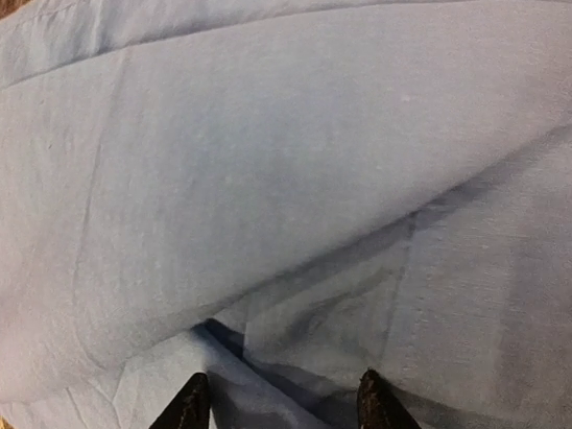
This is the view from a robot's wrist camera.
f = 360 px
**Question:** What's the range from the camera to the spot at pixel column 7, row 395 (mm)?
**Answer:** 160 mm

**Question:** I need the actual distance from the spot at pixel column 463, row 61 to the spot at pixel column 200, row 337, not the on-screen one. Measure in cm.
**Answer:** 11.4 cm

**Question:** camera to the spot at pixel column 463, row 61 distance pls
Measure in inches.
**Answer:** 3.2 in

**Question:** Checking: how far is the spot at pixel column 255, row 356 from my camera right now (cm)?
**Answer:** 10.5 cm

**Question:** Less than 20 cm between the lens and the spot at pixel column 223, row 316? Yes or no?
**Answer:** Yes

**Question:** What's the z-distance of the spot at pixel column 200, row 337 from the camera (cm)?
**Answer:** 11.0 cm

